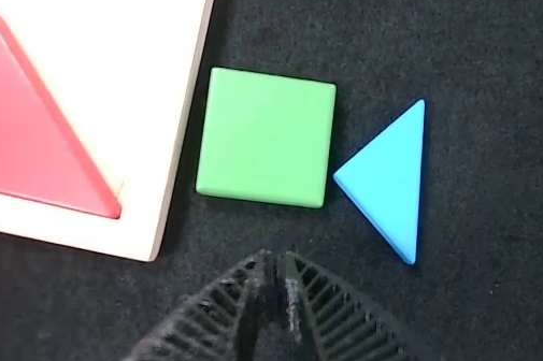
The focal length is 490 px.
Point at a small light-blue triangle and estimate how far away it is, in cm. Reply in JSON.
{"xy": [381, 177], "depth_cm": 14.5}
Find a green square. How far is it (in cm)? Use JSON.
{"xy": [269, 123], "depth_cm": 14.2}
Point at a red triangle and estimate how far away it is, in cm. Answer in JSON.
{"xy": [32, 158], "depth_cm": 13.7}
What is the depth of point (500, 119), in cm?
15.6
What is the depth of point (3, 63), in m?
0.137
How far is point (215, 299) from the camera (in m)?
0.115
